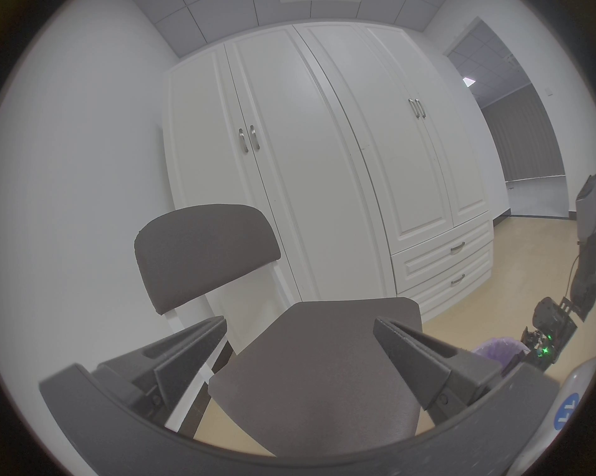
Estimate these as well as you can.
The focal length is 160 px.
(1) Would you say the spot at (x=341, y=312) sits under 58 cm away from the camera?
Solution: Yep.
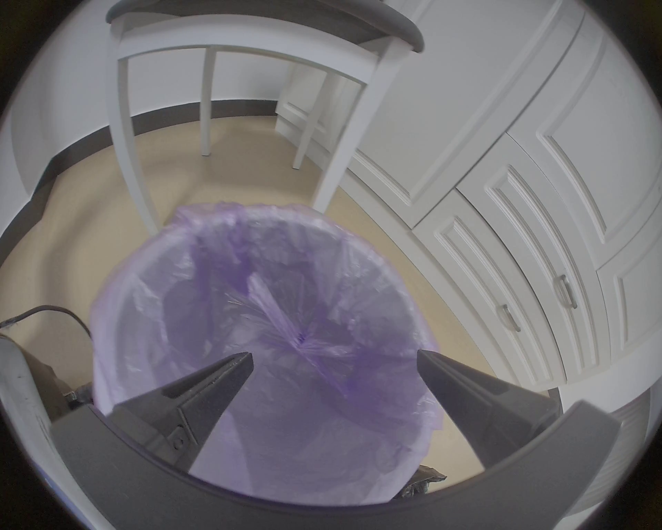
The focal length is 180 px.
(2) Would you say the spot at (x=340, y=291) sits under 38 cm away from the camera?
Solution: Yep.
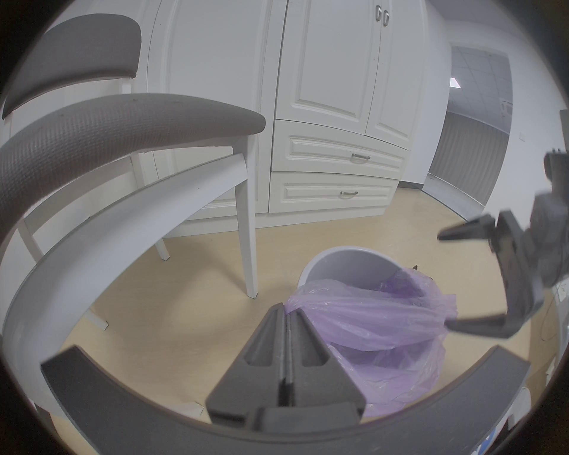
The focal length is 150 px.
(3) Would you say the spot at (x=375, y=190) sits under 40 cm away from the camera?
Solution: Nope.
